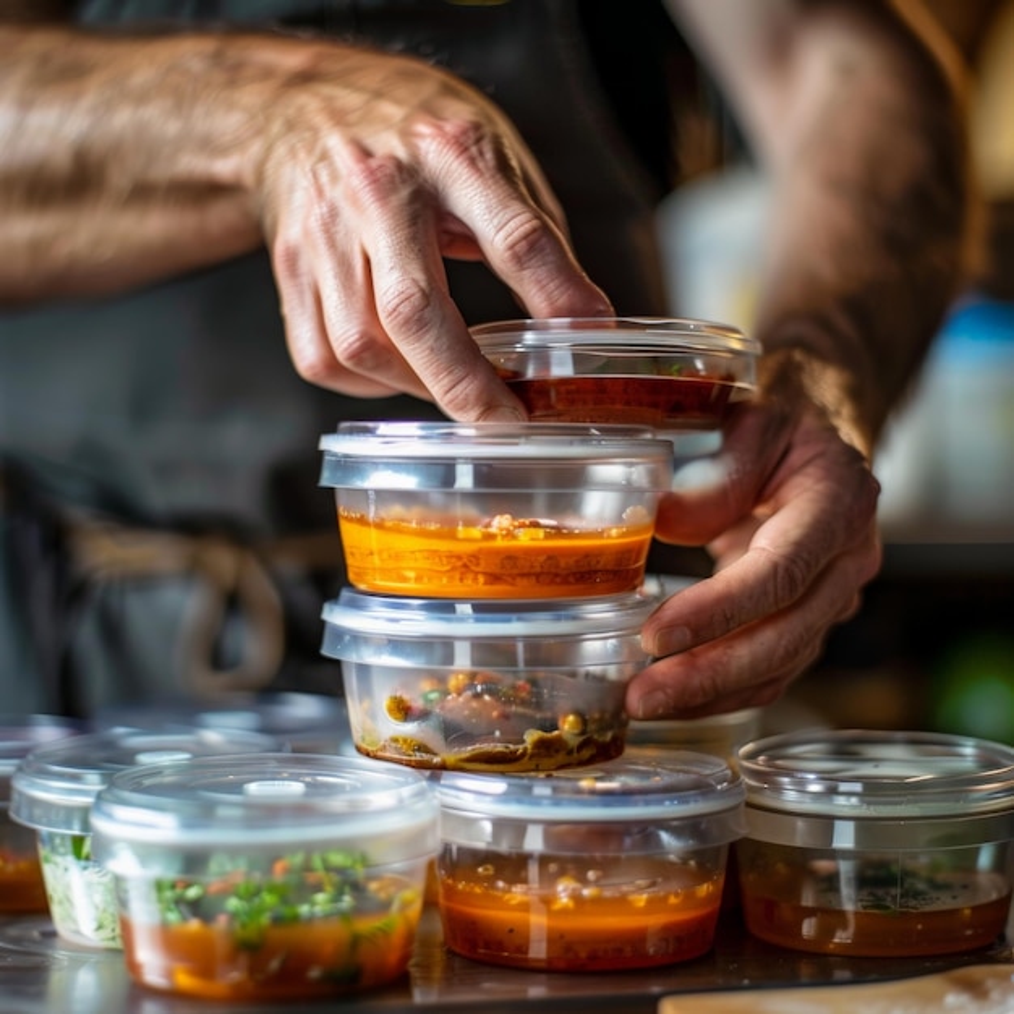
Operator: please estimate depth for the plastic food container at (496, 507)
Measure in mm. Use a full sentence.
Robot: The plastic food container at (496, 507) sits 743 mm from the camera.
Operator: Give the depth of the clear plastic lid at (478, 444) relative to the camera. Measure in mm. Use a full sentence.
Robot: Along the camera's viewing axis, the clear plastic lid at (478, 444) is 737 mm out.
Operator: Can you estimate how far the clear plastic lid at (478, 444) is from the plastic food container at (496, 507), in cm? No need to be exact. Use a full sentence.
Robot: The straight-line distance between the plastic food container at (496, 507) and the clear plastic lid at (478, 444) is 2 cm.
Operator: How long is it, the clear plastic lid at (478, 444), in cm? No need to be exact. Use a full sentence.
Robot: From one end to the other, the clear plastic lid at (478, 444) is roughly 11 cm.
